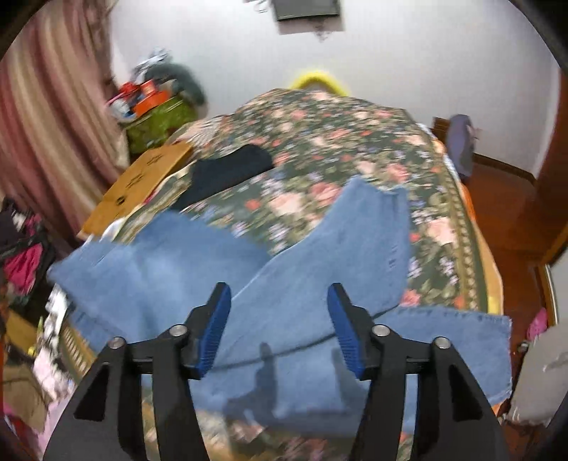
[INFO] depth excess of the point at x=280, y=329 over the point at x=191, y=323: 0.120 m.
[INFO] the point at x=310, y=133 compared to the point at x=326, y=333, nearer: The point at x=326, y=333.
[INFO] distance from camera to the point at x=125, y=122: 1.237 m.
[INFO] nearest to cam (the point at x=375, y=368|the point at x=451, y=152): The point at x=375, y=368.
[INFO] the point at x=326, y=333–the point at x=125, y=122 distance: 1.883 m.
[INFO] the point at x=280, y=329 → the point at x=310, y=133 length: 0.534 m.
